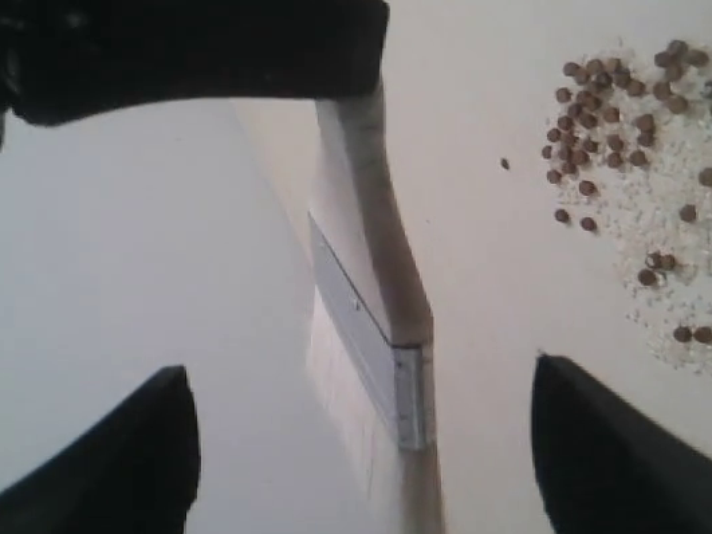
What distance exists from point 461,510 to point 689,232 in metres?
0.344

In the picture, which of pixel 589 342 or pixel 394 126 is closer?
pixel 589 342

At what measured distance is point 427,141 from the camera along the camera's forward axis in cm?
45.7

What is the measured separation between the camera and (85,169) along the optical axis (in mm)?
659

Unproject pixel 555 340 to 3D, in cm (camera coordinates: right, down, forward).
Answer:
(12.1, 4.4, 40.3)

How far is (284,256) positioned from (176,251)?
11.2 cm

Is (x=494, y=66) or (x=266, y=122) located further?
(x=266, y=122)

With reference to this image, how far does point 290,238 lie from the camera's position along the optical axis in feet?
2.341

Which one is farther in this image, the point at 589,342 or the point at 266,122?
the point at 266,122

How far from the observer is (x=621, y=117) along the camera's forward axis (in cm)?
31.8

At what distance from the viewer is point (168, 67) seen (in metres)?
0.099

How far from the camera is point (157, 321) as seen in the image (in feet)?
2.034

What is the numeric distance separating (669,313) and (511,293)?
4.43 inches

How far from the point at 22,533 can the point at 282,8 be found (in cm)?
7.9

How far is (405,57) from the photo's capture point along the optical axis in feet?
1.486

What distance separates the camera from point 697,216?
0.298m

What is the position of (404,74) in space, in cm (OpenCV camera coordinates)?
(3.4, -13.6, 46.0)

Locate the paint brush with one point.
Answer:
(365, 223)
